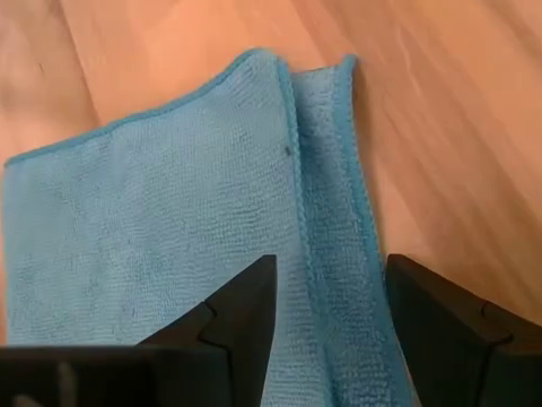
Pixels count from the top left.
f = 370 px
how far is it the surface at (181, 63) to the surface at (115, 96)
Use cm. Leave out the unit. 5
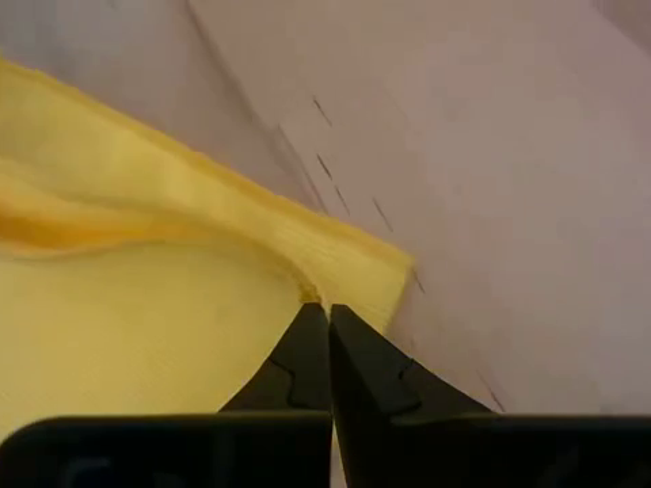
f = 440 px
how far is it the surface at (597, 209) to the surface at (521, 274)
Use cm. Leave out the unit. 3
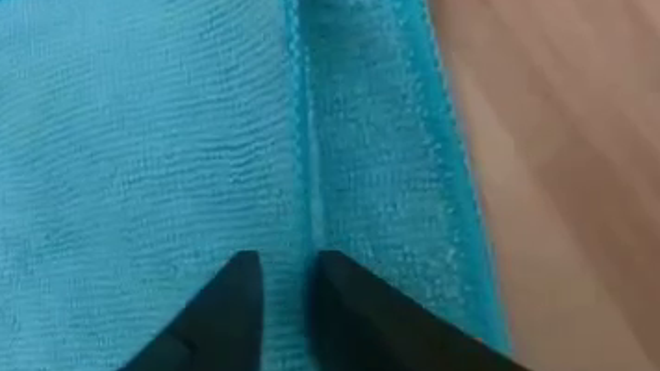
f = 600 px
how far is it the surface at (264, 45) to the surface at (310, 264)
Use cm. Leave out the unit. 4
